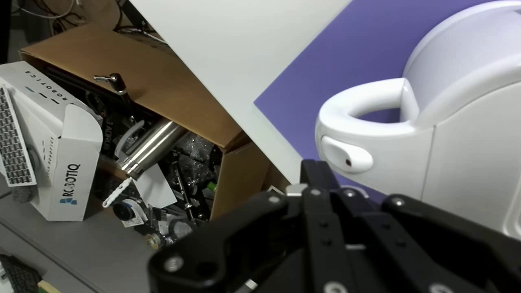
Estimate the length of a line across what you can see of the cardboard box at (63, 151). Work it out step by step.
Real span ≈ 53.6 cm
Edge pixels: (44, 74), (81, 219)
Span in the image = sqrt((81 - 44)^2 + (219 - 74)^2) = 150 px
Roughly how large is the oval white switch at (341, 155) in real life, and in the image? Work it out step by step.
Real span ≈ 3.3 cm
Edge pixels: (322, 149), (372, 166)
Span in the image = sqrt((372 - 322)^2 + (166 - 149)^2) = 53 px
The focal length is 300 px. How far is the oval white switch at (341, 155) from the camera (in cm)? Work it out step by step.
Distance from the camera = focal length * real span / span in the image = 300 * 3.3 / 53 = 18.7 cm
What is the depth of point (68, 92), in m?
0.983
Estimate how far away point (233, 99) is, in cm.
40.2
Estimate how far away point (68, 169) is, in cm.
95.4
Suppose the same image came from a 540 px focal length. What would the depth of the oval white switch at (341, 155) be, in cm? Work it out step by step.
Distance from the camera = focal length * real span / span in the image = 540 * 3.3 / 53 = 33.6 cm
